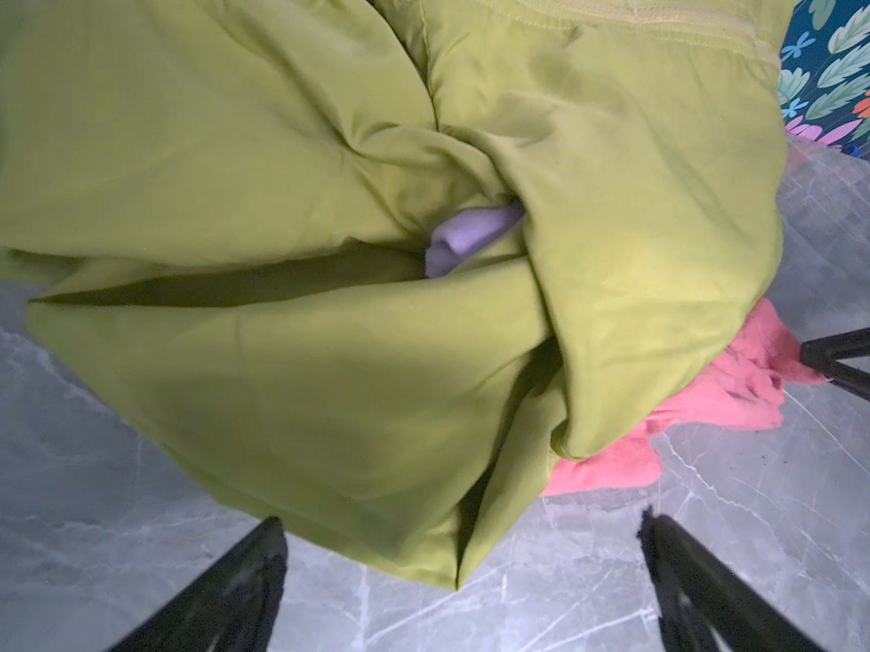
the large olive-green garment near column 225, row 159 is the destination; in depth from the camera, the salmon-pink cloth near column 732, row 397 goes closer
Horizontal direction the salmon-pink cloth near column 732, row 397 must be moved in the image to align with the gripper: left.
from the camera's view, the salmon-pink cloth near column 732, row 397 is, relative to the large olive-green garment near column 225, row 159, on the right.
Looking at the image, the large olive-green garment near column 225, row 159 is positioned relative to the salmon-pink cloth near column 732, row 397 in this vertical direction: up.
